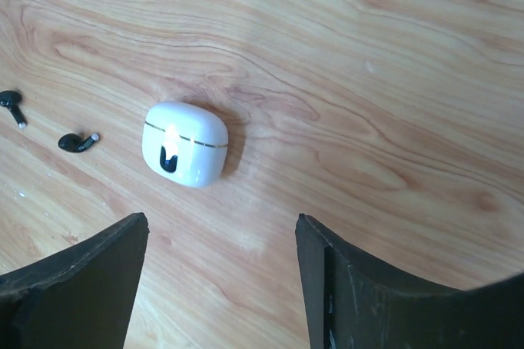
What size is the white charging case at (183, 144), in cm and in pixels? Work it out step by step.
Real size ≈ 4.3 cm
Edge pixels: (174, 181), (193, 106)
Apparent size = √((193 - 174)² + (181 - 106)²) = 77 px
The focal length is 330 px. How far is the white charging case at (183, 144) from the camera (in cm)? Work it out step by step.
Depth = focal length · real size / apparent size = 330 · 4.3 / 77 = 18.4 cm
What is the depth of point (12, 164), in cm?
31.2
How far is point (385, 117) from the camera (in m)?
0.150
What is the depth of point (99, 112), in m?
0.239
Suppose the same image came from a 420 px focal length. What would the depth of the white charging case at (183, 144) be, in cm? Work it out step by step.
Depth = focal length · real size / apparent size = 420 · 4.3 / 77 = 23.5 cm
